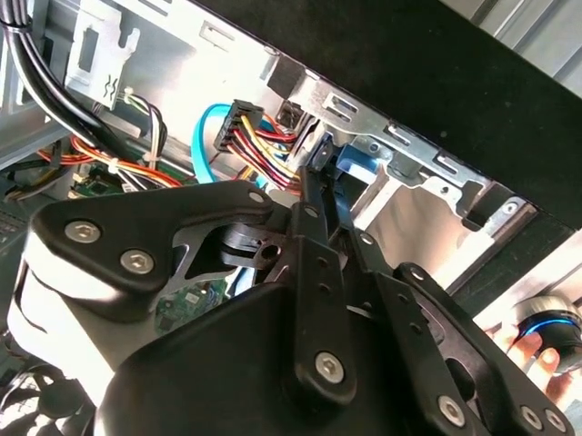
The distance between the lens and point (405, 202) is 27.3 cm.
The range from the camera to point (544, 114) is 11.6 cm.
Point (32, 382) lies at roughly 34.0 cm from the camera.
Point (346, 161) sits 14.1 cm from the camera.
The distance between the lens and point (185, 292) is 38.6 cm.
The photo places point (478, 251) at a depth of 15.0 cm.
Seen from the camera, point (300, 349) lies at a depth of 6.6 cm.
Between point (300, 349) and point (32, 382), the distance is 39.4 cm.
